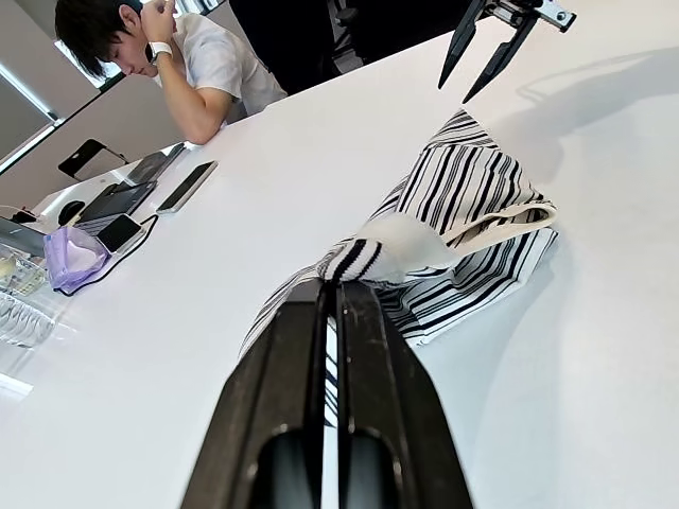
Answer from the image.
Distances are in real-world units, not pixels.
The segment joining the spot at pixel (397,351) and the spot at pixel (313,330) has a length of 1.8 centimeters.
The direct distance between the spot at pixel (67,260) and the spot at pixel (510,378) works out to 74.2 centimeters.
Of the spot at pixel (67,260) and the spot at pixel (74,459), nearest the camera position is the spot at pixel (74,459).
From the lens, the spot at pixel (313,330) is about 6.7 centimeters away.
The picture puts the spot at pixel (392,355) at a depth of 6.3 centimeters.
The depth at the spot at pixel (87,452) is 32.2 centimeters.
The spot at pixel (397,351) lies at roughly 6.4 centimeters from the camera.
